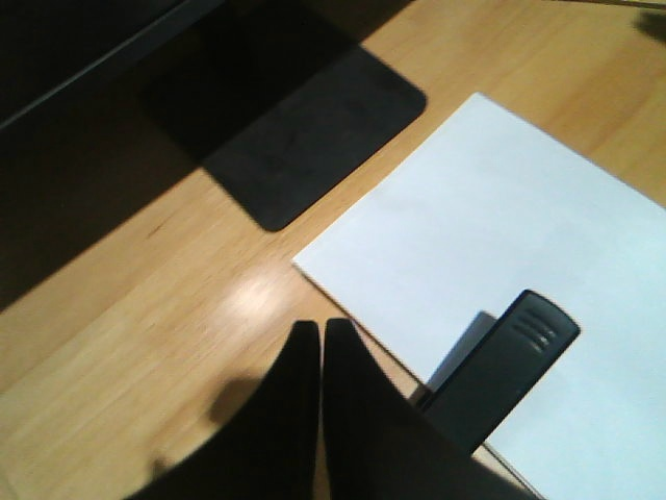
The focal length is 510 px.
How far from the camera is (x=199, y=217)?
0.39 metres

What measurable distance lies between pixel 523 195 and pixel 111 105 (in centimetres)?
34.7

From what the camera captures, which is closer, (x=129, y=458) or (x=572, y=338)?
(x=572, y=338)

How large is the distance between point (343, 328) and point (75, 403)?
0.964 ft

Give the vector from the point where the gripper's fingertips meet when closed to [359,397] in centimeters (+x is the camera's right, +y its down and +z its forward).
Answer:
(0.6, -0.3, -3.8)

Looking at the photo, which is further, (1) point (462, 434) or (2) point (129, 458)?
(2) point (129, 458)

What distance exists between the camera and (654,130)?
36.2 centimetres

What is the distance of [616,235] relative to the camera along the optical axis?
0.34 meters

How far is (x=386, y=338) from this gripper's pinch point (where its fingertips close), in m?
0.22

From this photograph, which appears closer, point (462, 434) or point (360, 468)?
point (360, 468)

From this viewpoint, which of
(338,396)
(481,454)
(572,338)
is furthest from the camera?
(481,454)

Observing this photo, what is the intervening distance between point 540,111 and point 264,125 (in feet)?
0.69

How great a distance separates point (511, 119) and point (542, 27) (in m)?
0.11

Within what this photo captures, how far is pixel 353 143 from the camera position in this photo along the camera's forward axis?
1.299 feet

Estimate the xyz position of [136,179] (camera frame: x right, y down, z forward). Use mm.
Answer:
(-148, -40, 415)

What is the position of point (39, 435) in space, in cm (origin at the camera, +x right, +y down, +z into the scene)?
(-17.8, 13.1, 32.8)

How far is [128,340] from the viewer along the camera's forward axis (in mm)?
356

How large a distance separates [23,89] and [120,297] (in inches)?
7.42

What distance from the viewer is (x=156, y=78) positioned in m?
0.45

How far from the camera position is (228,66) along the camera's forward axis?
1.407 ft

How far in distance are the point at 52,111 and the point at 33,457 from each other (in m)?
0.22

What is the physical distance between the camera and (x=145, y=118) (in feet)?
1.44

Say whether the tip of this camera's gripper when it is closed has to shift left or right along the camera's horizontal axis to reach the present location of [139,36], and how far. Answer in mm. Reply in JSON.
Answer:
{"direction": "left", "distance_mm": 85}

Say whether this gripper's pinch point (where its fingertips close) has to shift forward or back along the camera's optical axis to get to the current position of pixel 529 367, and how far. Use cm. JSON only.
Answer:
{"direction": "forward", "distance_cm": 13.4}

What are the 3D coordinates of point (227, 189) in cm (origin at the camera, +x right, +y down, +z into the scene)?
(-7.2, -3.1, 39.7)

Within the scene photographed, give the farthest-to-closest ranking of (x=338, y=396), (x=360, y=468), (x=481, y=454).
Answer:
(x=481, y=454), (x=338, y=396), (x=360, y=468)

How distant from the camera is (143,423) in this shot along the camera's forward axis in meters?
0.32
